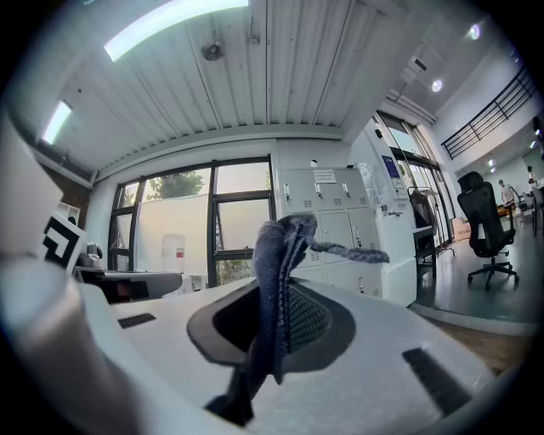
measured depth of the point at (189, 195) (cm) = 191
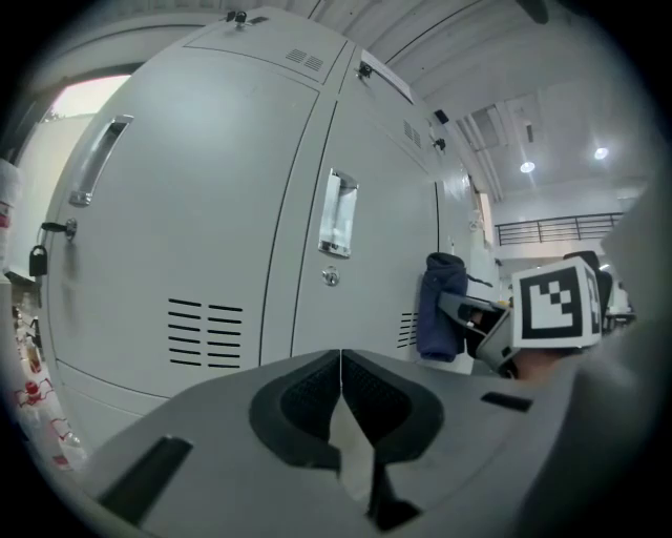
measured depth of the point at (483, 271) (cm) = 46
